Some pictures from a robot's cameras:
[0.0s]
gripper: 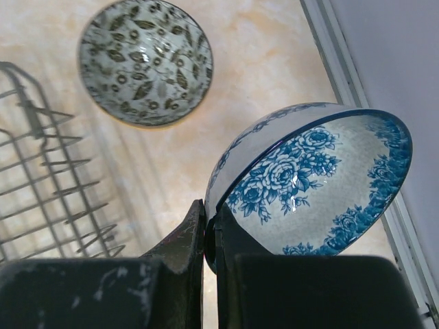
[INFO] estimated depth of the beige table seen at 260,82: 13.3 inches
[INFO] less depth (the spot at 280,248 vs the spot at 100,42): The spot at 280,248
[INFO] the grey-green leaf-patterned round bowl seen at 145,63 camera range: 11.0 inches
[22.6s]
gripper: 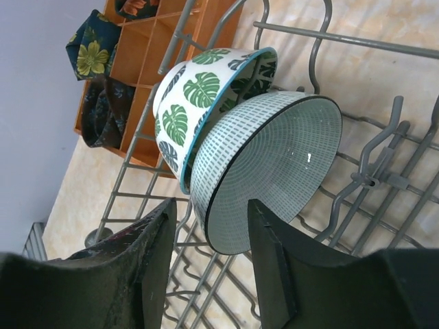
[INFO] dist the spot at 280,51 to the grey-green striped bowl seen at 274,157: 4.7 inches
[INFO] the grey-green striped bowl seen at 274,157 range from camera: 7.7 inches
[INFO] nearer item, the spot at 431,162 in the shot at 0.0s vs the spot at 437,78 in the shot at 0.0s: The spot at 437,78 in the shot at 0.0s
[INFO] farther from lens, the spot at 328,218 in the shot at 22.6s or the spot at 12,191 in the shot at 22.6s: The spot at 12,191 in the shot at 22.6s
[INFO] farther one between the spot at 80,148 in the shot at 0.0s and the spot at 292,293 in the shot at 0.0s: The spot at 80,148 in the shot at 0.0s
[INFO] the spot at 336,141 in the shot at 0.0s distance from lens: 6.2 inches
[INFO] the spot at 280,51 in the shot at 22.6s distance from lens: 10.0 inches
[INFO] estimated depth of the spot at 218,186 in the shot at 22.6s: 5.1 inches
